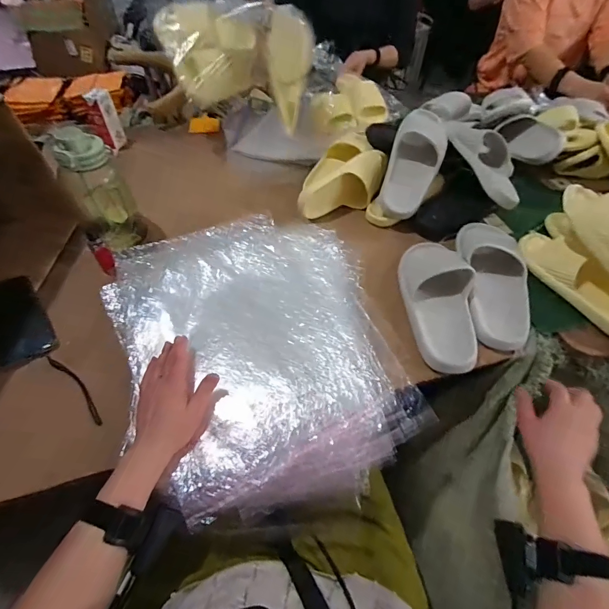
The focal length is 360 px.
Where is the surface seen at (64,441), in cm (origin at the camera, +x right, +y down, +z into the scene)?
(-37.2, 21.2, 55.7)

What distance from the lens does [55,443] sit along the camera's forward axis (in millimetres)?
546

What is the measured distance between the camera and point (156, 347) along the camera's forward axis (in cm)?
56.0

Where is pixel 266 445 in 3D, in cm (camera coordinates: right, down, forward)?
(-5.0, 18.5, 46.9)

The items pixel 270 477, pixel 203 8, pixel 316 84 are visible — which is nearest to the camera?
pixel 270 477

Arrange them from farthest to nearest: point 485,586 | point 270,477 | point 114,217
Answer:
point 114,217 > point 485,586 > point 270,477

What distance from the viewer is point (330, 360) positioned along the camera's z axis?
0.533 metres

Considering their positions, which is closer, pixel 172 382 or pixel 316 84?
pixel 172 382

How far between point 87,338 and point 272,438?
1.235 ft

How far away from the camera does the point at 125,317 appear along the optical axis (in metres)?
0.567

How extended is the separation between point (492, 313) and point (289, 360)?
0.366 meters

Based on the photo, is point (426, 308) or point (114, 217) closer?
point (426, 308)

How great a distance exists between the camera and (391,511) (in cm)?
56.8

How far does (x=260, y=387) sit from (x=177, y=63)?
0.806m

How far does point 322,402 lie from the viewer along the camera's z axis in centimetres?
49.9

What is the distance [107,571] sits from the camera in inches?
15.10

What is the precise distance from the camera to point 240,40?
91.4 centimetres

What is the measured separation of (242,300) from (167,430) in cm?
23.9

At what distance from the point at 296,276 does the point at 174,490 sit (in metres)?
0.376

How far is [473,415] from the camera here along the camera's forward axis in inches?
24.93

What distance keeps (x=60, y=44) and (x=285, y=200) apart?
90.30 inches

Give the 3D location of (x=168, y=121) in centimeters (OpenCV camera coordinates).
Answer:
(-45.4, -61.0, 119.7)

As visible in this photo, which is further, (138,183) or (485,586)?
(138,183)
